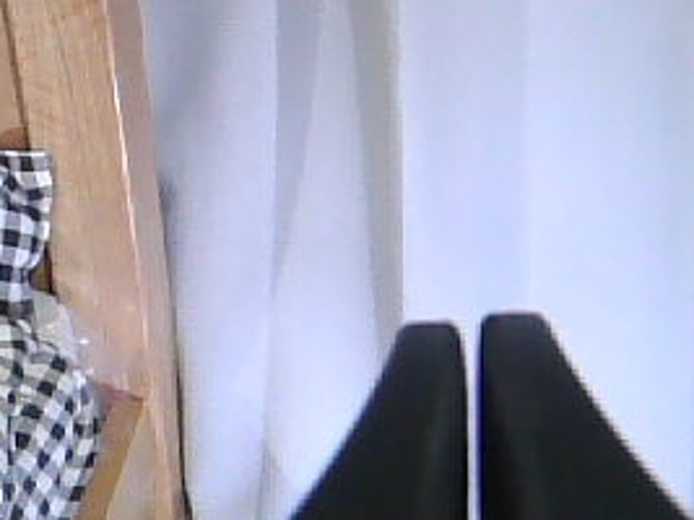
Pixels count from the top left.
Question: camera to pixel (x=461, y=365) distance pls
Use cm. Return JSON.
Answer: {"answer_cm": 11.0}

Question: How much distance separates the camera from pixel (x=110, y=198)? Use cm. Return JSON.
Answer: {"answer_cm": 84.4}

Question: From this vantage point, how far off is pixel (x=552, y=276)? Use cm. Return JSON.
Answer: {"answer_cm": 95.4}

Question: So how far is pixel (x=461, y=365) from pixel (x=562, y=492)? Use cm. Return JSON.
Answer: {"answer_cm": 2.3}

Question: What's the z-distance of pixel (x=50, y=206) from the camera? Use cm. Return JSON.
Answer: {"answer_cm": 84.9}

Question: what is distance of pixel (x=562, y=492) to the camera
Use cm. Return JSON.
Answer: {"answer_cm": 8.8}

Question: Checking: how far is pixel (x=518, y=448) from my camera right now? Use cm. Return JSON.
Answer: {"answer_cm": 9.5}

